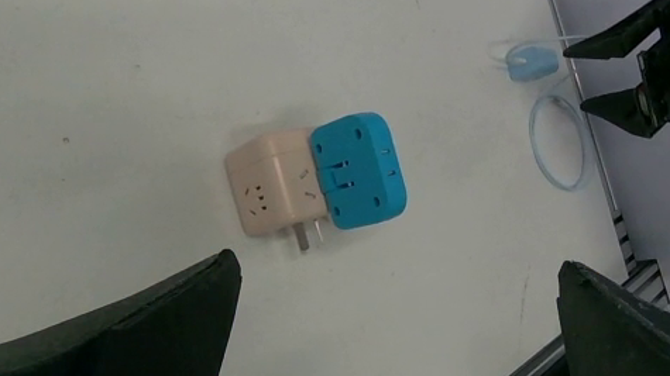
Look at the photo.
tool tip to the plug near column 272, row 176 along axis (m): 0.142
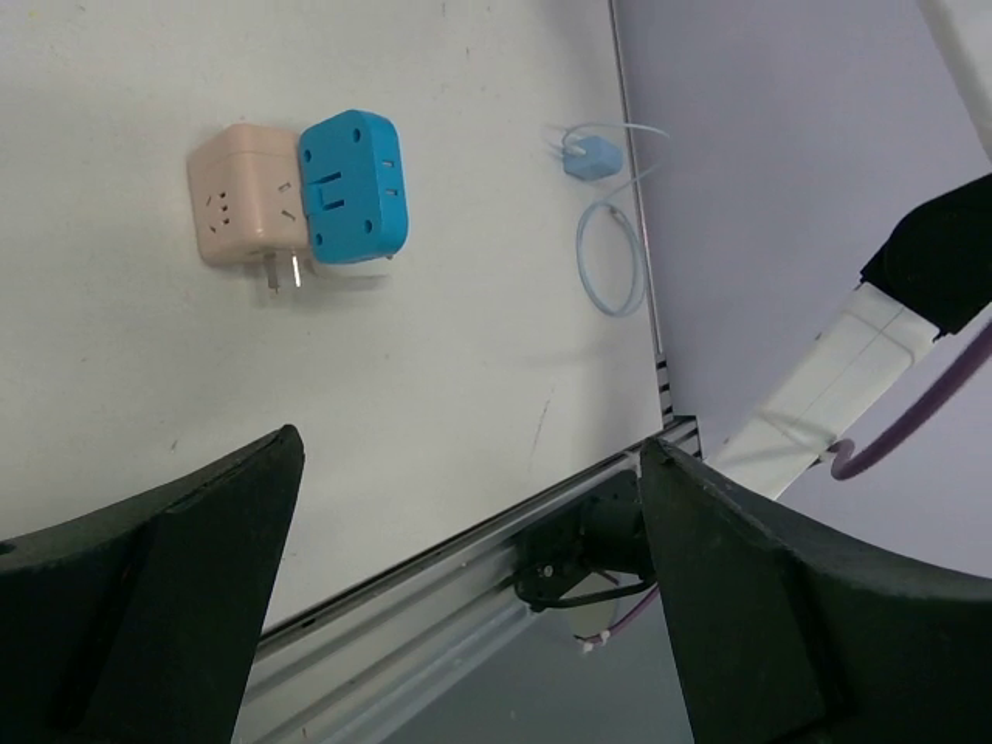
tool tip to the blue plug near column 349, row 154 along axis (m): 0.167
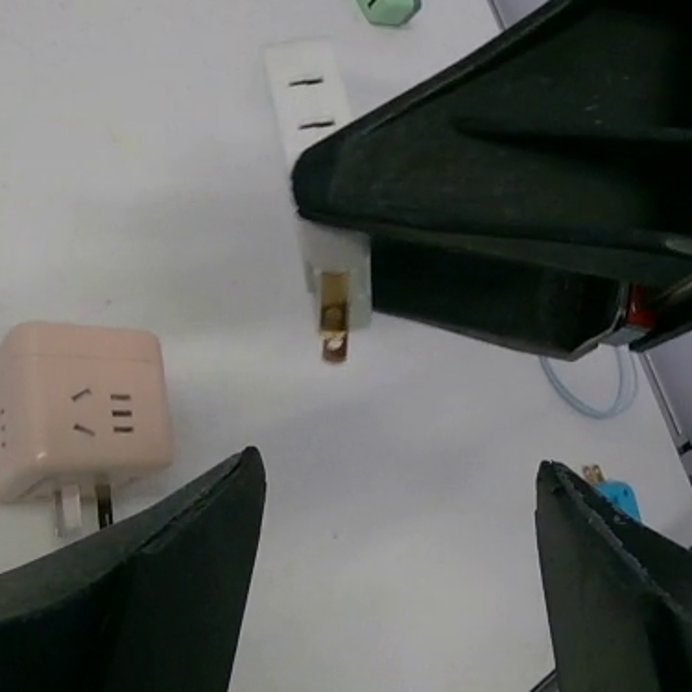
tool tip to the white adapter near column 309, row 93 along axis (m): 0.068
